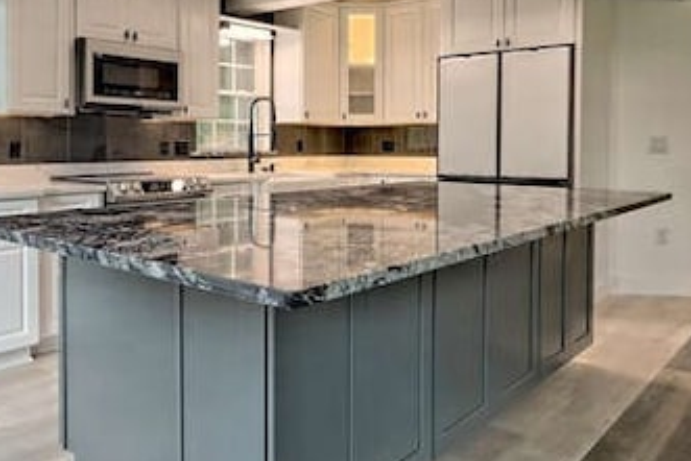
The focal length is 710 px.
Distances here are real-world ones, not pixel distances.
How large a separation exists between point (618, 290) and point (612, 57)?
1.75 metres

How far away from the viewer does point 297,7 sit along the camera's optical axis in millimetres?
5532

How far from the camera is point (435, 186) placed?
3.81 m

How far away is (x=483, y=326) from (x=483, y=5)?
117 inches

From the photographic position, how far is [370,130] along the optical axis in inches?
255

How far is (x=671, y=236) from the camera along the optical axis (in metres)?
5.65

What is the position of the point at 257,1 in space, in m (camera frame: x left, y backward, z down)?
(0.67, -5.23, -1.75)

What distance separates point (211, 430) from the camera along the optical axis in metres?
1.80

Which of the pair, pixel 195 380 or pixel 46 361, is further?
pixel 46 361

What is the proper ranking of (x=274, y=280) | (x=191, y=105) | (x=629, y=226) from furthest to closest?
(x=629, y=226), (x=191, y=105), (x=274, y=280)

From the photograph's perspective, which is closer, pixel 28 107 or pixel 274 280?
pixel 274 280

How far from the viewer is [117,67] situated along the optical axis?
4.09m

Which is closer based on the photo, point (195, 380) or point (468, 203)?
point (195, 380)

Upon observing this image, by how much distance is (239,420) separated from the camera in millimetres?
1723

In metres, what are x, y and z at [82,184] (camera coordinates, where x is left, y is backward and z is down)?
(1.41, -3.62, -0.24)

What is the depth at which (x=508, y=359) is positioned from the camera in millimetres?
2903

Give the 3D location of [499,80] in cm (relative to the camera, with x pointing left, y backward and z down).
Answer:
(-103, -494, -103)

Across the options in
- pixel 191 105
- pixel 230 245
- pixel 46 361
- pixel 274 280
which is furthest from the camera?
pixel 191 105

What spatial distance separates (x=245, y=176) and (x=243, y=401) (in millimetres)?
3388

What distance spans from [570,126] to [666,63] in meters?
1.32

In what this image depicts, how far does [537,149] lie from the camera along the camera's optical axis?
15.9 feet

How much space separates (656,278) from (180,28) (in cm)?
394

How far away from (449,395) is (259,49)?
3.93 metres
